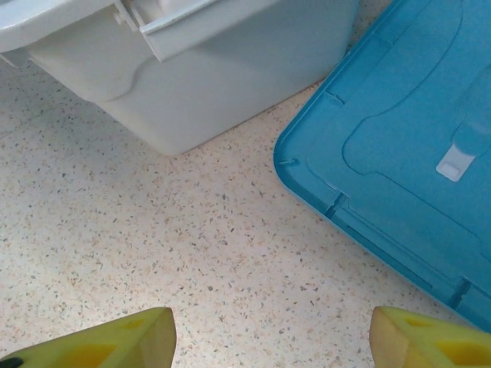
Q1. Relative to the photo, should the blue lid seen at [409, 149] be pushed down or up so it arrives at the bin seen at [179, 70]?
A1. up

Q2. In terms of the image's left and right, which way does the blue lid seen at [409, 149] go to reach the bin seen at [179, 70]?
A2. left

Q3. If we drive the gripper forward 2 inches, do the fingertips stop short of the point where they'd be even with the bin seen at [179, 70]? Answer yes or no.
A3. yes

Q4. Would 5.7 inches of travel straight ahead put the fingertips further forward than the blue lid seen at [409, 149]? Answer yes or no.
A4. no

